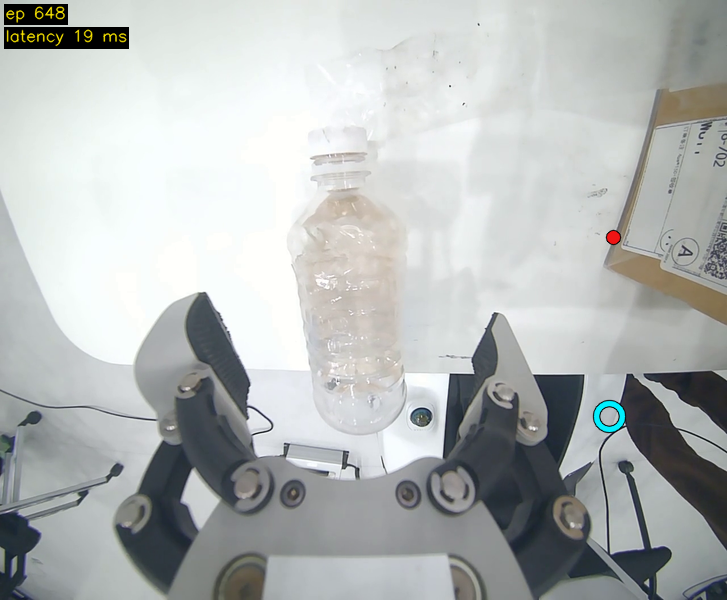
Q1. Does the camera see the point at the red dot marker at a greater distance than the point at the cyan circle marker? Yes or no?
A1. no

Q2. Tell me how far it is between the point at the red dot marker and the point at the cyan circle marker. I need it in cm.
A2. 70.5

